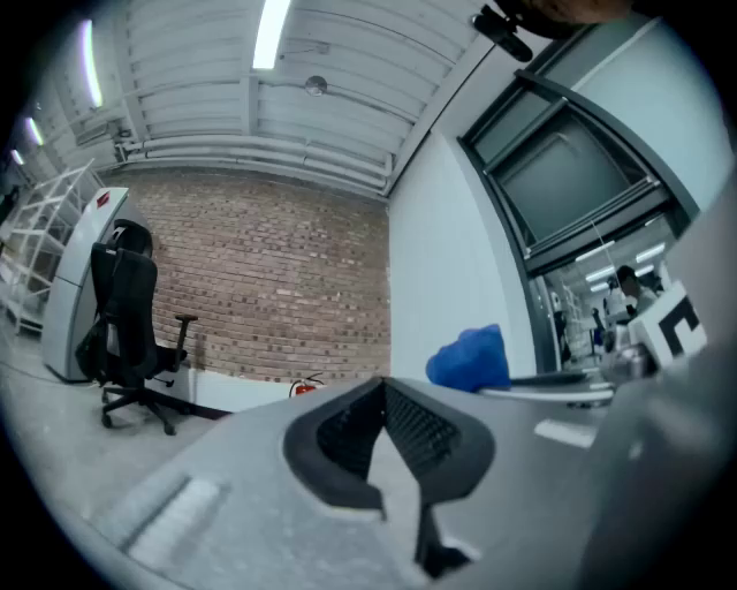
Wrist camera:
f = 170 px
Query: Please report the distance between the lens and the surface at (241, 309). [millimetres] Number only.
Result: 1163
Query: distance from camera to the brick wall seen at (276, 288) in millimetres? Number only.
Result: 1323
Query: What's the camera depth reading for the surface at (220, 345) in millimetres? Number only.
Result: 1021
